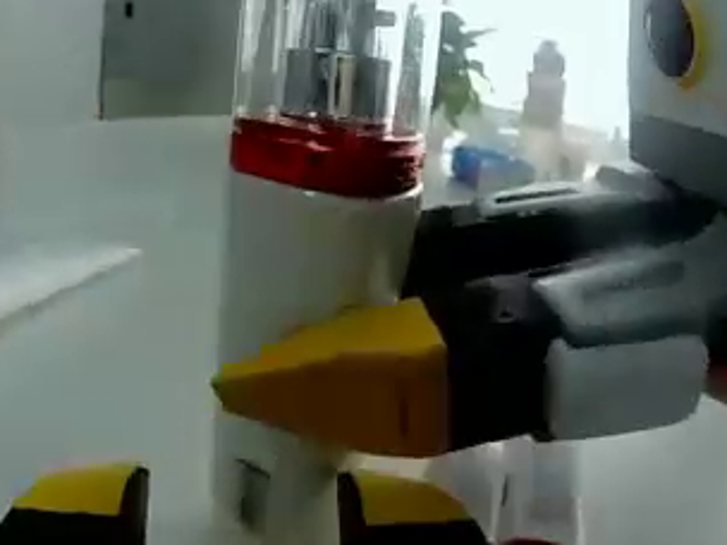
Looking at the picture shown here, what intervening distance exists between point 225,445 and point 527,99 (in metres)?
0.842

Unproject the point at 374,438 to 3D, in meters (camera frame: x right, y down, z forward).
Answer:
(0.003, 0.032, 0.095)

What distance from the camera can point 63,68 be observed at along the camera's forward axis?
2.179 m

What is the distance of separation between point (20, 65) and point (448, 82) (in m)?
2.236

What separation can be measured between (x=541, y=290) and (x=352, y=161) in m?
0.044

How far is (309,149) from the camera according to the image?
0.092m

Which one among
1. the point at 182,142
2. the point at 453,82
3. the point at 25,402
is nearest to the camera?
the point at 25,402

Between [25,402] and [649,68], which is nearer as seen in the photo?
[649,68]

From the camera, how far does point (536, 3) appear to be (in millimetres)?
1916

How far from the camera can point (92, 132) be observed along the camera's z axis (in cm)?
81.5

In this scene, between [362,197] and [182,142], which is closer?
[362,197]

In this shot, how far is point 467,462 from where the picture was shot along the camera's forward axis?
16.1cm

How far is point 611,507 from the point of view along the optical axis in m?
0.184

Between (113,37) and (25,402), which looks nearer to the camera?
(25,402)

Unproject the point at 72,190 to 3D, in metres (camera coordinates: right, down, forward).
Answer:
(-0.305, -0.087, 0.467)

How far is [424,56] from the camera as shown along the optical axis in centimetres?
9.8

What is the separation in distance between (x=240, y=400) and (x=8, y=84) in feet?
8.798

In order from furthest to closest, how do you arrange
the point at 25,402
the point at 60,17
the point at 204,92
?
1. the point at 204,92
2. the point at 60,17
3. the point at 25,402

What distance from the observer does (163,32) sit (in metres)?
2.737

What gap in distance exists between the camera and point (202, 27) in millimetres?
2630

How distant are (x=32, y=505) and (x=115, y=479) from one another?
2.0 centimetres

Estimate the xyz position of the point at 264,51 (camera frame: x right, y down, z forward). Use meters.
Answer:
(-0.018, -0.044, 0.092)

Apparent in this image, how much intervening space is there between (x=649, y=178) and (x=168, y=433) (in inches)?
7.67
